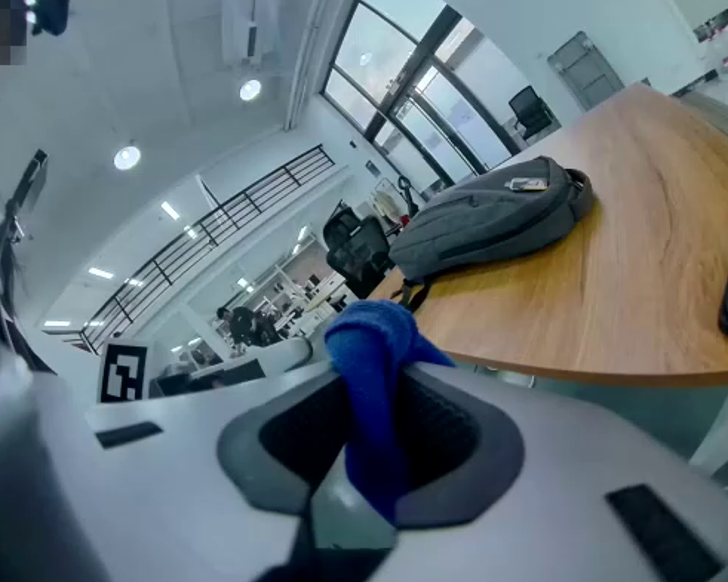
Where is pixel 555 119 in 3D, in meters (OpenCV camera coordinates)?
(2.721, -2.276, 1.948)

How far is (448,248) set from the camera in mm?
419

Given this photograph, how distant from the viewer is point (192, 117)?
10.926 feet

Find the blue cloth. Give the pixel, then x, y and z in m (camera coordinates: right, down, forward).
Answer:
[369, 341], at (0.003, 0.023, 0.102)

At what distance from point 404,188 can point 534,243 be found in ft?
8.200

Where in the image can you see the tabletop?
(663, 271)

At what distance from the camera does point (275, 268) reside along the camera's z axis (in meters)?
5.424

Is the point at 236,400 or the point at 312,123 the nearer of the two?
the point at 236,400

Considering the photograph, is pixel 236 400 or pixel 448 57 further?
pixel 448 57

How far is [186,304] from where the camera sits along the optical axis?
163.06 inches

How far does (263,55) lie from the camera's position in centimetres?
280.1

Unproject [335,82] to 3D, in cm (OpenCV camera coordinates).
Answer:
(-72.2, -498.1, 395.7)

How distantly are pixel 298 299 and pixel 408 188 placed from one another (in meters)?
3.701

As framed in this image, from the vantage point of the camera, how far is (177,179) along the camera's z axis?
3900 millimetres

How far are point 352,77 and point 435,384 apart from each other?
597.9 cm

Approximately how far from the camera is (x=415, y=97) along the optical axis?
3.303 m

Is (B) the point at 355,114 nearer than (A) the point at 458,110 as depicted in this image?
No

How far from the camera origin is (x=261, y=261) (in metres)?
5.267

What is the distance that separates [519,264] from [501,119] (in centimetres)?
415.2
